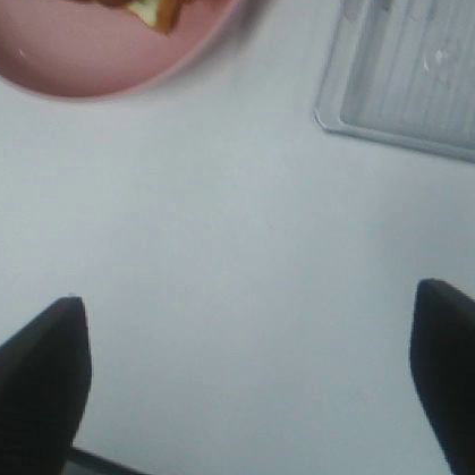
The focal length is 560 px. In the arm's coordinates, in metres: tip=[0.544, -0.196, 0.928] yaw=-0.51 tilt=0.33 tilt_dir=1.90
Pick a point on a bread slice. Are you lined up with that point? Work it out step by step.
Bread slice: pixel (157, 5)
Where the gripper would land: (320, 191)
Offset right in the image ≈ -0.088 m
Offset up in the image ≈ 0.098 m
Image right, in the arm's axes = (cos(yaw), sin(yaw)) = (cos(-0.51), sin(-0.51)) = (0.873, -0.488)
Image up, in the arm's axes = (-sin(yaw), cos(yaw)) = (0.488, 0.873)
Move = offset right * image right + offset up * image up = -0.088 * (0.873, -0.488) + 0.098 * (0.488, 0.873) = (-0.029, 0.128) m
Goal = tip + move = (0.544, -0.196) + (-0.029, 0.128) = (0.515, -0.068) m
Distance to move = sqrt((-0.029)^2 + 0.128^2) = 0.131 m
Lined up (within 0.02 m)? 0.131 >= 0.02, so no
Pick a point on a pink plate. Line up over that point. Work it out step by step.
Pink plate: pixel (56, 47)
Where the gripper would land: (320, 191)
Offset right in the image ≈ -0.160 m
Offset up in the image ≈ 0.079 m
Image right, in the arm's axes = (cos(yaw), sin(yaw)) = (cos(-0.51), sin(-0.51)) = (0.873, -0.488)
Image up, in the arm's axes = (-sin(yaw), cos(yaw)) = (0.488, 0.873)
Move = offset right * image right + offset up * image up = -0.160 * (0.873, -0.488) + 0.079 * (0.488, 0.873) = (-0.101, 0.147) m
Goal = tip + move = (0.544, -0.196) + (-0.101, 0.147) = (0.443, -0.049) m
Distance to move = sqrt((-0.101)^2 + 0.147^2) = 0.178 m
Lined up before moving (within 0.02 m)? 0.178 >= 0.02, so no
